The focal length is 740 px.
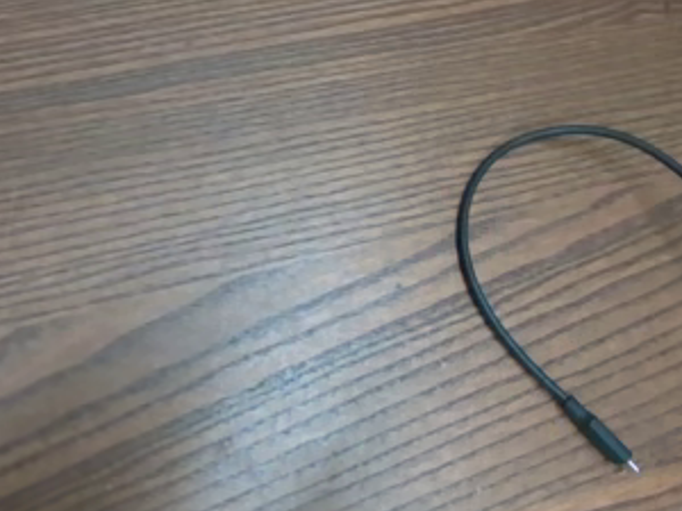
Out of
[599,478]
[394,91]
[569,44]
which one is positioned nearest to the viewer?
[599,478]

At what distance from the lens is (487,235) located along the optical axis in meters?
0.318

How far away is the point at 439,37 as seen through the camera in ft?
1.105

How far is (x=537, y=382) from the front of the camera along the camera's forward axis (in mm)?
306

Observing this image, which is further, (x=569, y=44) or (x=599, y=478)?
(x=569, y=44)

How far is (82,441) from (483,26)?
24.6cm

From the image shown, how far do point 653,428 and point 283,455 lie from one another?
0.160 m

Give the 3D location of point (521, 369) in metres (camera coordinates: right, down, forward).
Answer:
(0.076, 0.048, 0.306)

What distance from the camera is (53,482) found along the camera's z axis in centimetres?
26.2

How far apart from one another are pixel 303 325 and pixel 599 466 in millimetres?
138

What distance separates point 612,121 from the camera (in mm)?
344

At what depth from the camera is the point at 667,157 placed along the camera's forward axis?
34.1 cm

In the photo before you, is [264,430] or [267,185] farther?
[267,185]

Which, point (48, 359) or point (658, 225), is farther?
point (658, 225)

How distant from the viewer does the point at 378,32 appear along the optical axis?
1.087ft

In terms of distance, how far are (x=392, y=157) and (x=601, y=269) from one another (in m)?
0.105

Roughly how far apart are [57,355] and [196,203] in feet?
0.256

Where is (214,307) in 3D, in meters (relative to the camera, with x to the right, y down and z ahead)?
(-0.049, 0.021, 0.288)

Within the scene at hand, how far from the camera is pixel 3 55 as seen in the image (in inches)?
11.72

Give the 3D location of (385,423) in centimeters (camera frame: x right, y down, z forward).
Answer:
(1.8, 6.7, 29.0)

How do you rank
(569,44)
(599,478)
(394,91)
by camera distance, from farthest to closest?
(569,44) > (394,91) > (599,478)

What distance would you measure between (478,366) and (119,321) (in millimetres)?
144

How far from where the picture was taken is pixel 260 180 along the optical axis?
0.999ft
